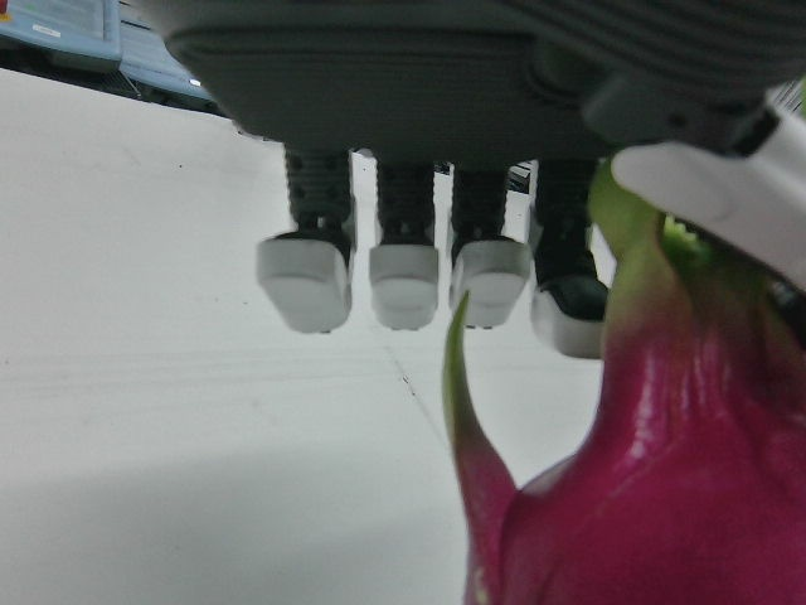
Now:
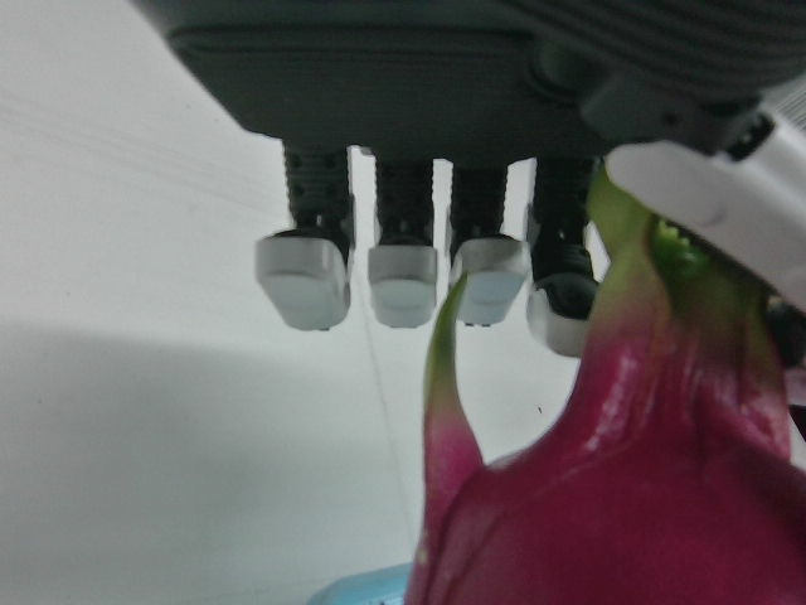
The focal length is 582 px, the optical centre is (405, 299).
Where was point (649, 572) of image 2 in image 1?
on the gripper
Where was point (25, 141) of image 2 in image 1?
[89, 402]
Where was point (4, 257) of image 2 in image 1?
[109, 535]
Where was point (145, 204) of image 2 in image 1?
[214, 419]
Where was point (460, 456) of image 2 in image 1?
on the gripper
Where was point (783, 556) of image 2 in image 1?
out of view
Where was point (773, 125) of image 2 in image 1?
on the gripper
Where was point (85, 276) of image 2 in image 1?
[186, 522]
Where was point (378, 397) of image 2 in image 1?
hidden
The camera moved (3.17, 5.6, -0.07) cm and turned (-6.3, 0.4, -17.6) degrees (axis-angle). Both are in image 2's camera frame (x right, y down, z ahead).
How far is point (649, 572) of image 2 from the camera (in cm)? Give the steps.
Match in image 1: it moves with the camera, so can't triangulate
Depth ≈ 7.7 cm
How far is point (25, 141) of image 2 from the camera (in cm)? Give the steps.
Match in image 1: (89, 402)
Lens distortion: small
With the camera's turn undone = (89, 402) rotated by (6.3, -0.4, 17.6) degrees = (78, 238)
Disparity in y = 238 − 141 = 97 px
Pixels from centre = 238 − 299 = -61 px
Depth = (focal length × move down − pixels from centre × move ahead) / disparity = (582 × 5.6 − (-61) × (-0.07)) / 97 = (3259.2 − 4.27) / 97 = 3254.93 / 97 = 33.6 cm
